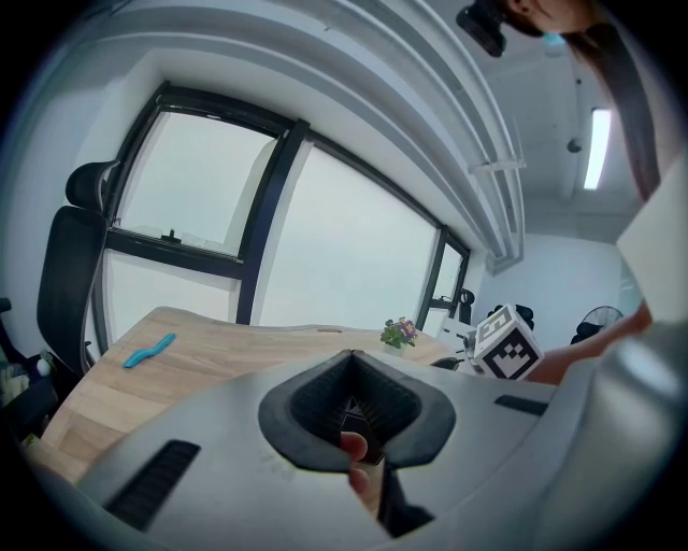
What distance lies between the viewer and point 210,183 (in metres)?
0.611

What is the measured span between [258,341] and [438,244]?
1787 millimetres

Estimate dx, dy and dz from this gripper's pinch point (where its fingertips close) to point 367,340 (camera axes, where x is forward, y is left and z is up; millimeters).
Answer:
(586, -79, -250)

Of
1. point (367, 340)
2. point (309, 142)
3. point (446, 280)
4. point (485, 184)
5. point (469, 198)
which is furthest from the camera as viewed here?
point (446, 280)

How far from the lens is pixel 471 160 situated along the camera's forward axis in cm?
82.8

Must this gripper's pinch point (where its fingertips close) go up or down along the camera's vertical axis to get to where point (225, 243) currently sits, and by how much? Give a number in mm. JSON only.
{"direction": "up", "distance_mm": 207}

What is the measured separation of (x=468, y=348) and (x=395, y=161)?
1.091m

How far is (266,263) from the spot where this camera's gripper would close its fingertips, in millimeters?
885

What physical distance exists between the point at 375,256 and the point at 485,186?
110.6 centimetres

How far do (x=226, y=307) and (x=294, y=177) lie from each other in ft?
2.696

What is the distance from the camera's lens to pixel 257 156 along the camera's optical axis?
689mm

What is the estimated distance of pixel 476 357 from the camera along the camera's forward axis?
13.9cm

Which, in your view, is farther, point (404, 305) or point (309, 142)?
point (404, 305)

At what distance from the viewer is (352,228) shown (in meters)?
1.097

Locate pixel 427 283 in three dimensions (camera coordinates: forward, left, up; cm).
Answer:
(163.5, -85.3, -11.0)

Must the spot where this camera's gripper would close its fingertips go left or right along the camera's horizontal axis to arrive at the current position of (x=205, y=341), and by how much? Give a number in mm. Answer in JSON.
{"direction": "left", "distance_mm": 402}

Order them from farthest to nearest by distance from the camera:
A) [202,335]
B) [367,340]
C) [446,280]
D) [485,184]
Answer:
[446,280] → [485,184] → [367,340] → [202,335]

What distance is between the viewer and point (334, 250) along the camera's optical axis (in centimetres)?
105.9

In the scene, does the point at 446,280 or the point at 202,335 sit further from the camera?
the point at 446,280

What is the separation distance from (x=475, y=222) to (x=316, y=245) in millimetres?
1823

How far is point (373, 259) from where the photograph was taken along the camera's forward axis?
4.057 ft

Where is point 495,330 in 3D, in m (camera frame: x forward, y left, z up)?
(0.148, -0.176, -0.069)

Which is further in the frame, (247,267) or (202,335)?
(247,267)

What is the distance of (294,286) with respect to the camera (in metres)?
0.960

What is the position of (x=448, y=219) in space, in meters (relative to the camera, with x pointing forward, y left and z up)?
(1.424, -1.010, 0.544)

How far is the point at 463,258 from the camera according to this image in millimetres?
2046

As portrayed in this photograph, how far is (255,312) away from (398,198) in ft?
4.443
